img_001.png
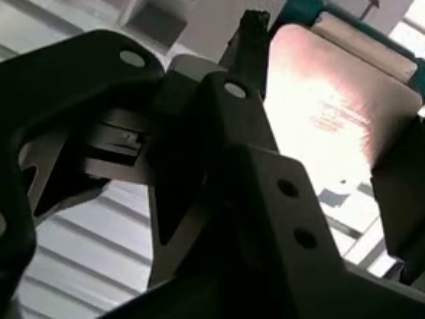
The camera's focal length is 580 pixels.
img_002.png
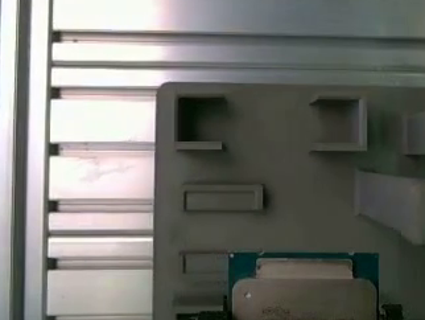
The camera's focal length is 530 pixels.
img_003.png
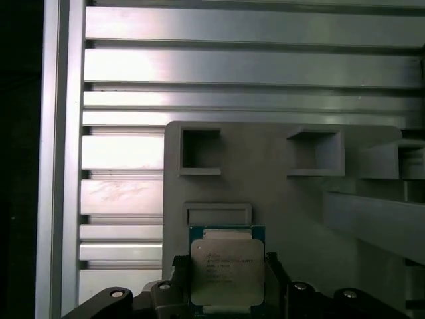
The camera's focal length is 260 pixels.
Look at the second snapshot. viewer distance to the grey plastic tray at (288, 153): 14.6 in
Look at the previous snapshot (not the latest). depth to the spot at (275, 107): 14.6 in
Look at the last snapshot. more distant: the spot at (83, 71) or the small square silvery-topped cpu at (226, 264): the spot at (83, 71)
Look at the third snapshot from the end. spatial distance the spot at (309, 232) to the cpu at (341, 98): 2.8 in
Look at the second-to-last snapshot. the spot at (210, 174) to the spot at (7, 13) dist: 7.2 in
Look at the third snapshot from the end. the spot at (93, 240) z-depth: 19.0 in
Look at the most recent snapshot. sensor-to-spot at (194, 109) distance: 9.5 in
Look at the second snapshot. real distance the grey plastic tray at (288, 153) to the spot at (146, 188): 4.1 in
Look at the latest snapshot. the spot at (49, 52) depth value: 9.4 in
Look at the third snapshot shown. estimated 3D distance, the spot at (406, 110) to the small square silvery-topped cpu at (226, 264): 9.1 in
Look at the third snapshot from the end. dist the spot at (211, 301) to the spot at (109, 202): 15.5 in
